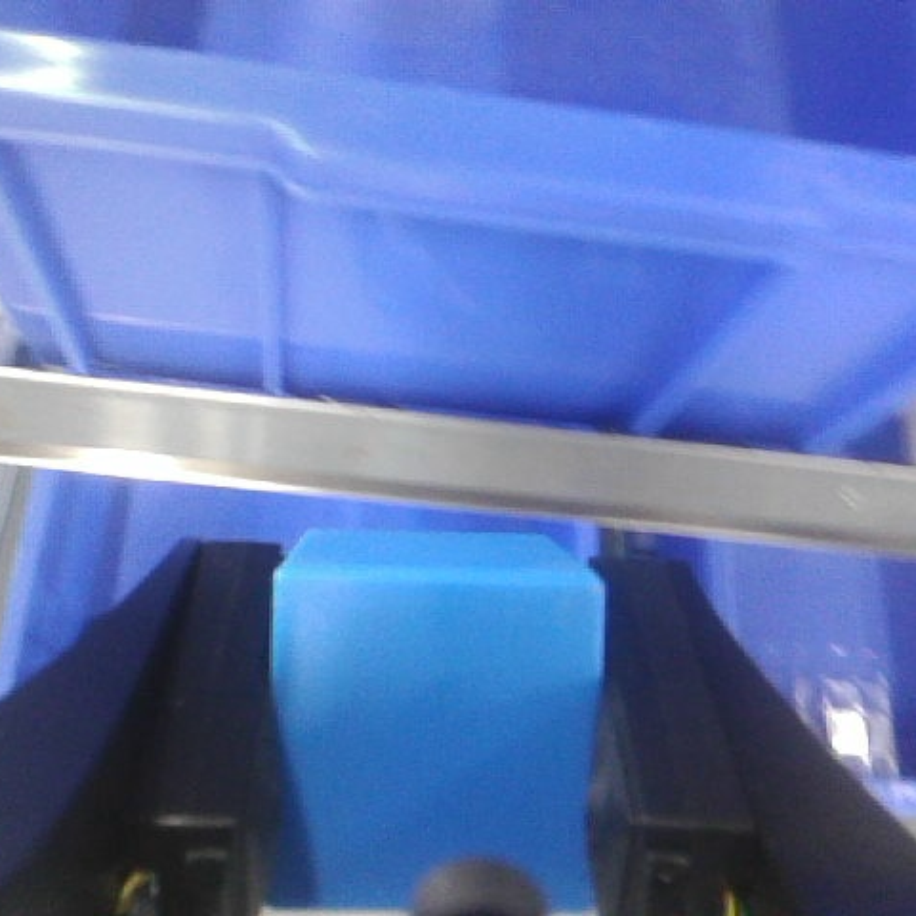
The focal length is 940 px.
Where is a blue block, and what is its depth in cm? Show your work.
Location: (439, 657)
Edge pixels: (434, 866), (439, 536)
Size in pixels = sqrt((439 - 434)^2 + (866 - 536)^2) = 330 px
Real size ≈ 3.5 cm
Depth = focal length * real size / size in pixels = 940 * 3.5 / 330 = 10.0 cm
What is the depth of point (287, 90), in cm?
20.0
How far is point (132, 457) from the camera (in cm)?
34.7
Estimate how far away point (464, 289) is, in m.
0.270
